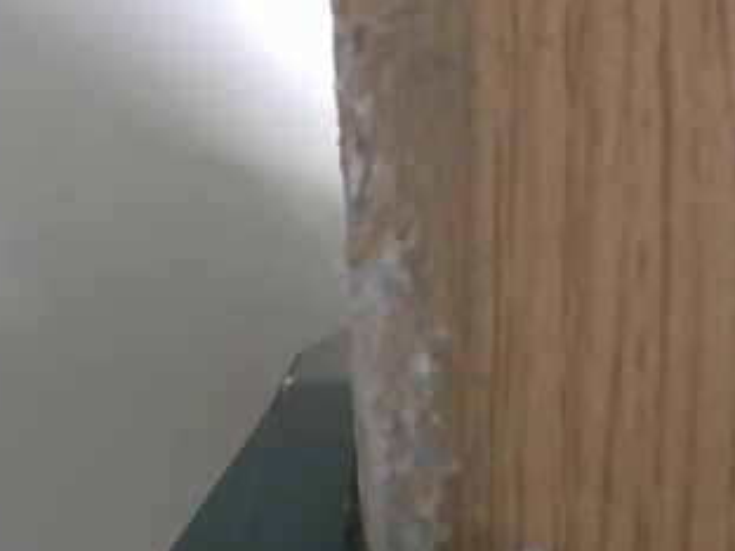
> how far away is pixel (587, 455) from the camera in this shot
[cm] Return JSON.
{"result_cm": 5.6}
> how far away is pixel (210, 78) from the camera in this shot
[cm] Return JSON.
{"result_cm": 15.1}
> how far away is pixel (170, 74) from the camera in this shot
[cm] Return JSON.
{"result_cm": 14.6}
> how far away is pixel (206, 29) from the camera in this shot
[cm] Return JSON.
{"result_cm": 15.5}
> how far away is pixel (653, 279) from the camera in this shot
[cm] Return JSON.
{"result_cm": 5.6}
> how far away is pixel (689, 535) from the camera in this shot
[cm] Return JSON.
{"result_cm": 5.6}
